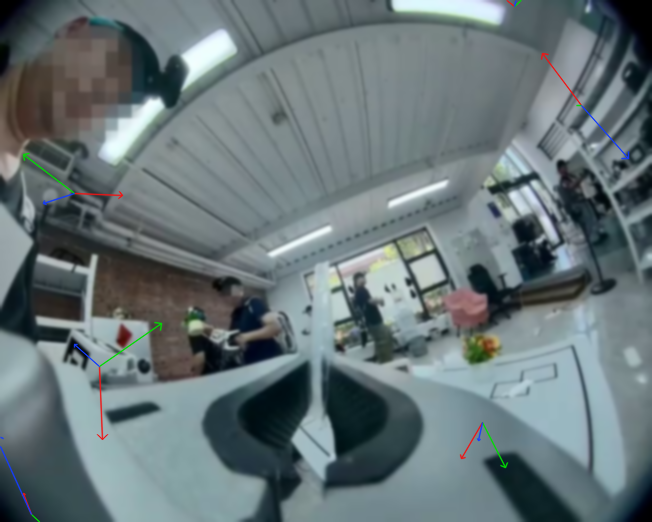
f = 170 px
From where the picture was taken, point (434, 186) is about 2.48 metres away.
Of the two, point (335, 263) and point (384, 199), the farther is point (335, 263).
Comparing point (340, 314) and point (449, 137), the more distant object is point (340, 314).
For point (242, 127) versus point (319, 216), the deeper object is point (319, 216).
